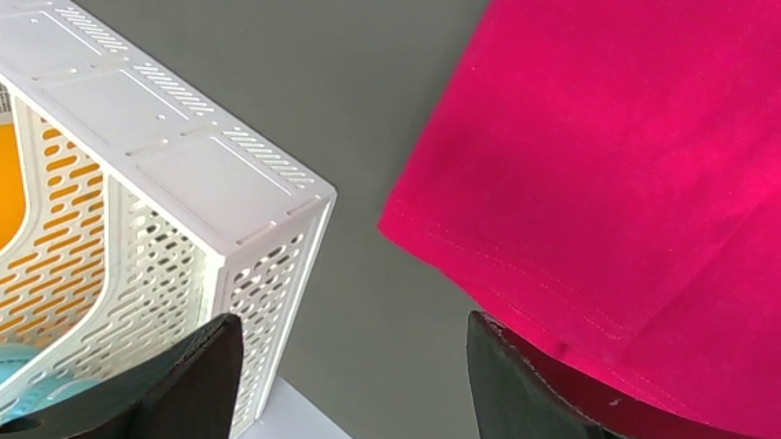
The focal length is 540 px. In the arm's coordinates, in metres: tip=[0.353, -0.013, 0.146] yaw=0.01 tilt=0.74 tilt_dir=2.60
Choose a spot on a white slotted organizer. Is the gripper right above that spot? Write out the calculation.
White slotted organizer: at (177, 161)
Where the gripper would land: (521, 195)
Offset right in the image ≈ -0.163 m
Offset up in the image ≈ -0.002 m
Image right, in the arm's axes = (cos(yaw), sin(yaw)) = (cos(0.01), sin(0.01)) = (1.000, 0.010)
Image up, in the arm's axes = (-sin(yaw), cos(yaw)) = (-0.010, 1.000)
Move = offset right × image right + offset up × image up = -0.163 × (1.000, 0.010) + (-0.002) × (-0.010, 1.000) = (-0.163, -0.004) m
New position = tip + move = (0.353, -0.013) + (-0.163, -0.004) = (0.190, -0.017) m
Length of the move = √((-0.163)² + (-0.004)²) = 0.163 m
Lined up (within 0.02 m)? 0.163 ≥ 0.02, so no
